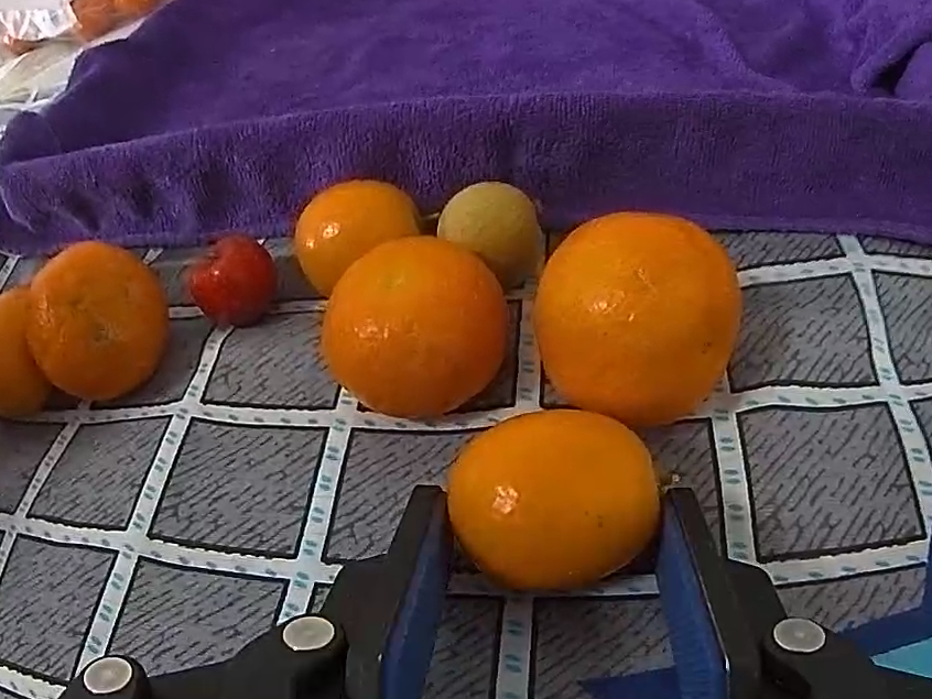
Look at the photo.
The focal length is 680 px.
If a tracker's offset is estimated x minus true x (rightward positive), and it put the estimate on the small red fruit at (231, 283) when the truth was the small orange at (415, 323), is the offset positive or negative? -> negative
When shrinking the frame from the left edge only, which survives the crop longest, the small orange at (415, 323) or the small red fruit at (231, 283)? -> the small orange
